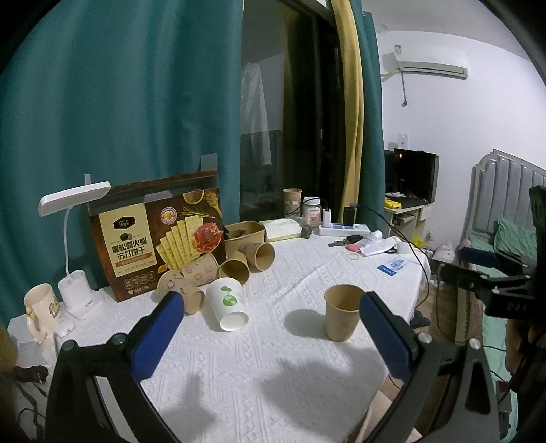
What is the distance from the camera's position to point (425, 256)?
1.884ft

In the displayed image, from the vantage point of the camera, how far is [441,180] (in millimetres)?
1501

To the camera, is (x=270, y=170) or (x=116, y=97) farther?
(x=270, y=170)

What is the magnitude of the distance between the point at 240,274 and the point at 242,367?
24.8 cm

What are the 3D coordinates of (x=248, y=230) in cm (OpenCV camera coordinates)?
(-7.7, -0.8, 73.2)

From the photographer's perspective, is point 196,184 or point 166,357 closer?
point 166,357

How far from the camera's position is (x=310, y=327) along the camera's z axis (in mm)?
356

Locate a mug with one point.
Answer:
(41,308)

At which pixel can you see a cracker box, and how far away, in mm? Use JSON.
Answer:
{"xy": [157, 235], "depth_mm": 434}

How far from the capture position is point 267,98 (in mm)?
1342

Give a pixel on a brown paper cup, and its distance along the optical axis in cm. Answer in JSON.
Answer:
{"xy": [341, 312], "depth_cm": 28.3}

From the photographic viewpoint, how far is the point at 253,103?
1.399m

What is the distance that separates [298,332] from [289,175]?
1.204m

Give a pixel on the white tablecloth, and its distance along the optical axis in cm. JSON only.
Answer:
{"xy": [273, 368], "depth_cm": 27.4}

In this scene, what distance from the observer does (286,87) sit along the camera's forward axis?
1207mm

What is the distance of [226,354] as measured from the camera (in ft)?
0.978

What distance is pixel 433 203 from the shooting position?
1.637 m

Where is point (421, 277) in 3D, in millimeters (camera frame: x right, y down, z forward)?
(445, 132, 489)

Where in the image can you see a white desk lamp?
[77, 292]

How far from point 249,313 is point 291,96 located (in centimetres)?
136.7

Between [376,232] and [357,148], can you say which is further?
[357,148]

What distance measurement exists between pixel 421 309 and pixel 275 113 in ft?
6.147
